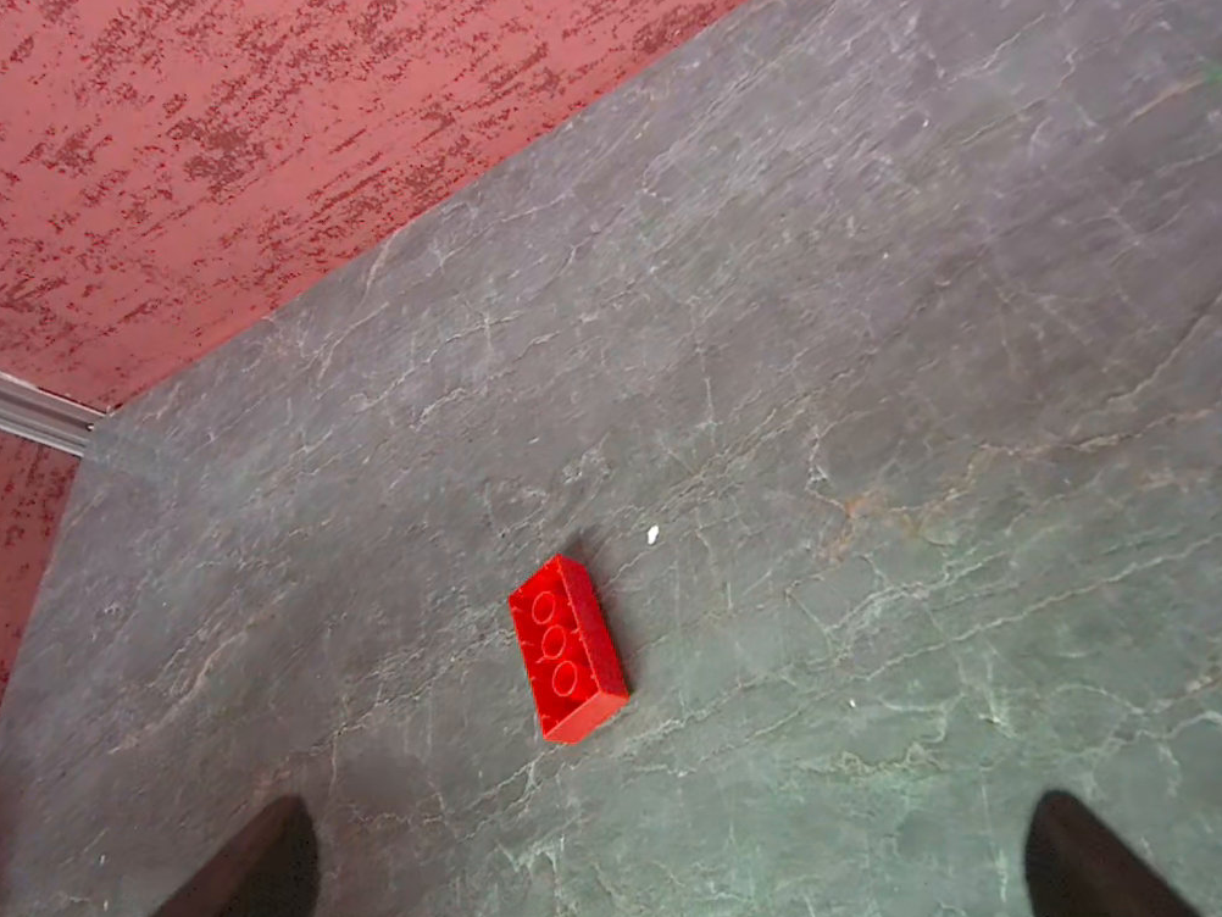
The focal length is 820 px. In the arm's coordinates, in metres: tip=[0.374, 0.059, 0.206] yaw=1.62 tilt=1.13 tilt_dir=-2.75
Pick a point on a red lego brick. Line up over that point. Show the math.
Red lego brick: at (561, 626)
Where the gripper would land: (1066, 896)
Gap right in the picture: about -0.174 m
Gap up in the picture: about 0.094 m
Picture right, in the arm's axes = (cos(yaw), sin(yaw)) = (cos(1.62), sin(1.62)) = (-0.049, 0.999)
Picture up, in the arm's axes = (-sin(yaw), cos(yaw)) = (-0.999, -0.049)
Move = gap right * picture right + gap up * picture up = -0.174 * (-0.049, 0.999) + 0.094 * (-0.999, -0.049) = (-0.085, -0.178) m
Goal = tip + move = (0.374, 0.059) + (-0.085, -0.178) = (0.289, -0.119) m
Distance to move = sqrt((-0.085)^2 + (-0.178)^2) = 0.197 m
Lined up before moving (within 0.02 m)? 0.197 >= 0.02, so no
